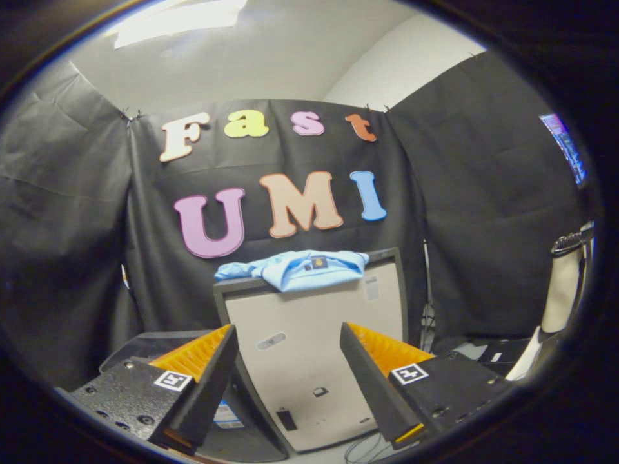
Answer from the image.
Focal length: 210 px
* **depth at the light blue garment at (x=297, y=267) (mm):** 347
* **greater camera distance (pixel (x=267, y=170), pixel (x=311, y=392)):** pixel (x=267, y=170)
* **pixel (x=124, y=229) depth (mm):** 618
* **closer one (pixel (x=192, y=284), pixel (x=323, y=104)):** pixel (x=192, y=284)
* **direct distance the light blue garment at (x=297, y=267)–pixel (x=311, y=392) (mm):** 318
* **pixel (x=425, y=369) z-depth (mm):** 63
